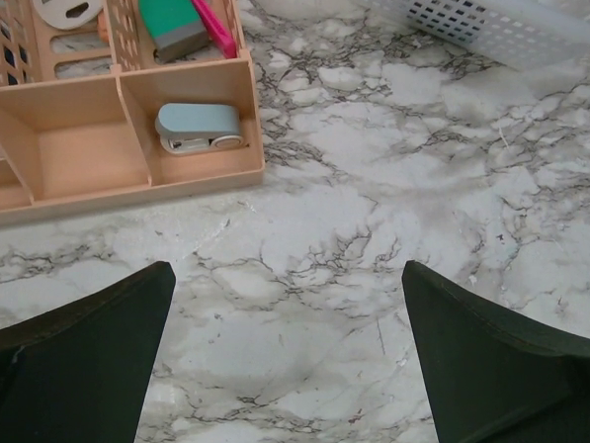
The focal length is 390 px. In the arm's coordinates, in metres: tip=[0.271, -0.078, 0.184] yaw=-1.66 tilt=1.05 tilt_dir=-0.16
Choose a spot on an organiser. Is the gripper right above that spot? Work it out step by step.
Organiser: at (72, 142)
Spot straight below the gripper: (273, 279)
Gap right in the image ≈ -0.152 m
Gap up in the image ≈ 0.100 m
Image right, in the arm's axes = (cos(yaw), sin(yaw)) = (cos(-1.66), sin(-1.66)) = (-0.089, -0.996)
Image up, in the arm's axes = (-sin(yaw), cos(yaw)) = (0.996, -0.089)
Move = gap right × image right + gap up × image up = -0.152 × (-0.089, -0.996) + 0.100 × (0.996, -0.089) = (0.113, 0.142) m
New position = tip + move = (0.271, -0.078) + (0.113, 0.142) = (0.384, 0.064) m
Length of the move = √(0.113² + 0.142²) = 0.181 m
Lined up (within 0.02 m)? 0.181 ≥ 0.02, so no
